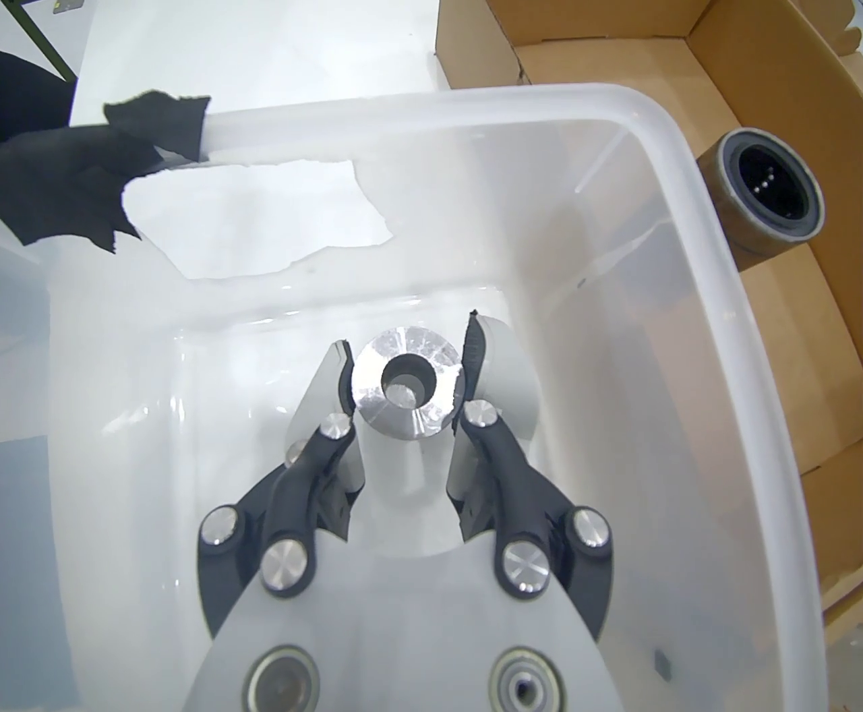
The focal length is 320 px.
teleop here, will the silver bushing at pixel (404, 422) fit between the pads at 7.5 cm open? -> yes
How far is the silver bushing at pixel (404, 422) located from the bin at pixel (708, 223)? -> Somewhere around 0.096 m.
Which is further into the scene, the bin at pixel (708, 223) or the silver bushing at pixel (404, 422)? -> The silver bushing sits farther back.
